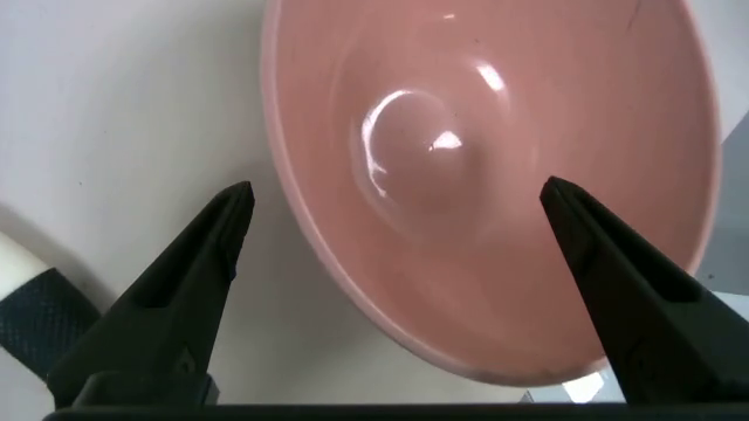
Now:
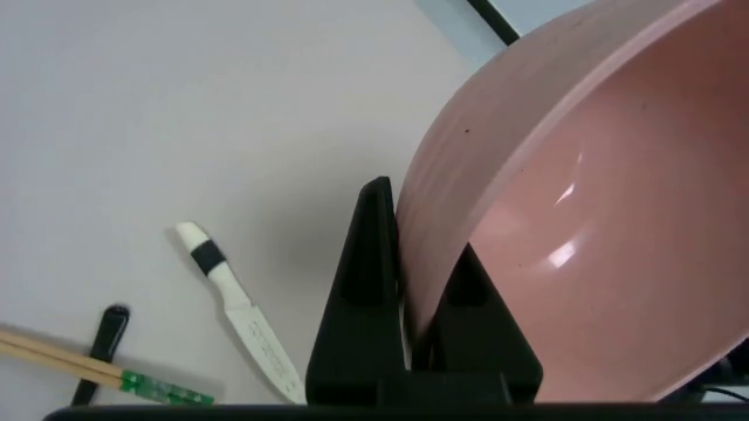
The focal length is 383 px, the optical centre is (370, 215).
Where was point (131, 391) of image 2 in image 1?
out of view
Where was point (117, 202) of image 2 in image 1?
out of view
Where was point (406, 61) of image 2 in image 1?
out of view
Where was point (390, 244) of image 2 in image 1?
on the gripper
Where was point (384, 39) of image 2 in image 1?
out of view
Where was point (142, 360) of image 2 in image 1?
out of view
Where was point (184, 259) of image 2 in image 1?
out of view
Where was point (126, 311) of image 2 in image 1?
out of view
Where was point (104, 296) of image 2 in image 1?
out of view
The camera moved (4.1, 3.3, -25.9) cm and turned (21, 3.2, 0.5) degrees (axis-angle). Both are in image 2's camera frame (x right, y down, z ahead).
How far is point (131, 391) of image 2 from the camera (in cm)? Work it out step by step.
Match in image 1: out of view, so can't triangulate
Depth ~ 26.9 cm
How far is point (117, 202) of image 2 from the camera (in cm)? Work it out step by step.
Match in image 1: out of view, so can't triangulate
Depth ~ 33.4 cm
